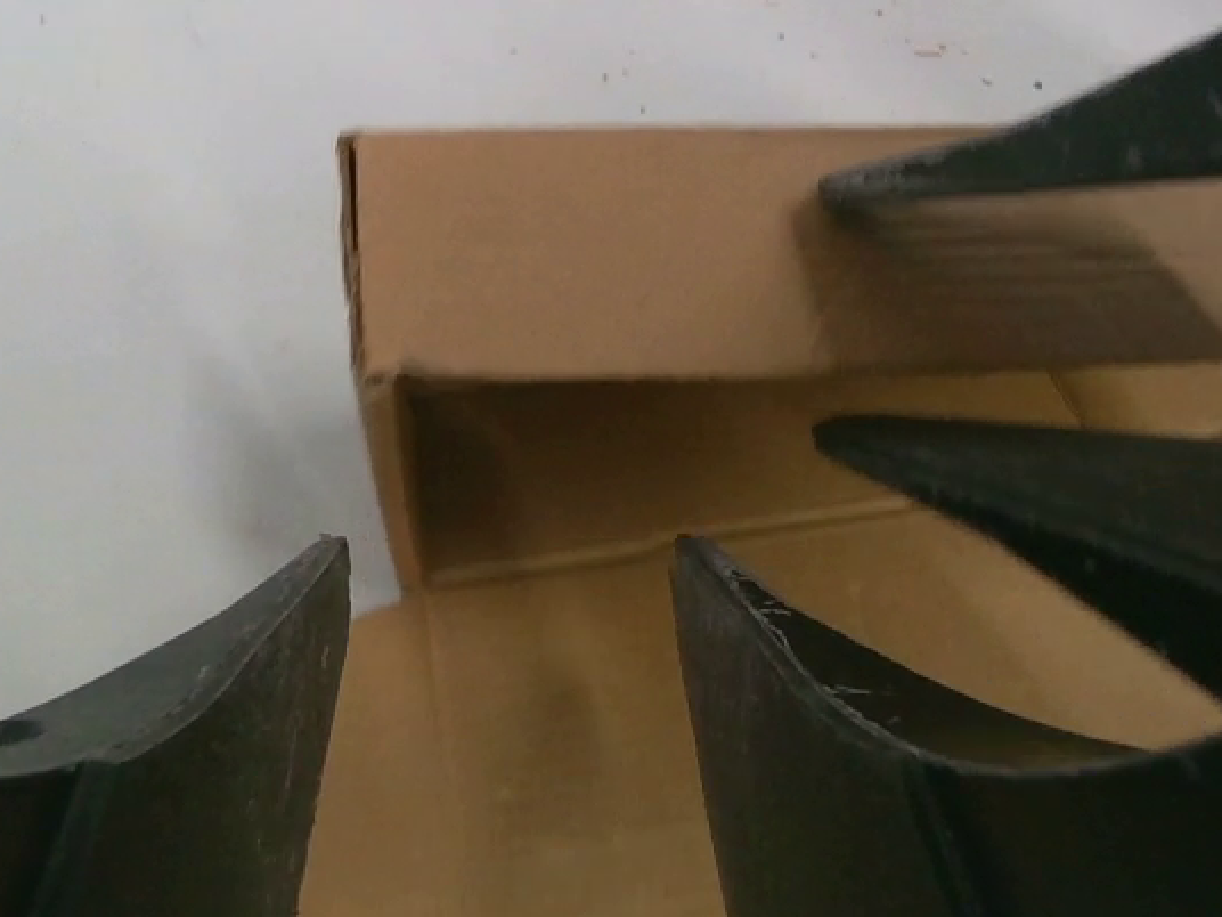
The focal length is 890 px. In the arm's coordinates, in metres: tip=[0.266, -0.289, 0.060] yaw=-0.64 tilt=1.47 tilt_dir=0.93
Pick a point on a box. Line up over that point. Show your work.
Box: at (612, 325)
Where the gripper would land: (504, 614)
Offset right in the image ≈ 0.015 m
Offset up in the image ≈ 0.015 m
Image right, in the arm's axes = (cos(yaw), sin(yaw)) = (cos(-0.64), sin(-0.64)) = (0.802, -0.597)
Image up, in the arm's axes = (-sin(yaw), cos(yaw)) = (0.597, 0.802)
Move = offset right × image right + offset up × image up = 0.015 × (0.802, -0.597) + 0.015 × (0.597, 0.802) = (0.021, 0.003) m
New position = tip + move = (0.266, -0.289) + (0.021, 0.003) = (0.287, -0.286) m
Distance to move = √(0.021² + 0.003²) = 0.021 m
Lined up before the move (within 0.02 m)? 0.021 ≥ 0.02, so no
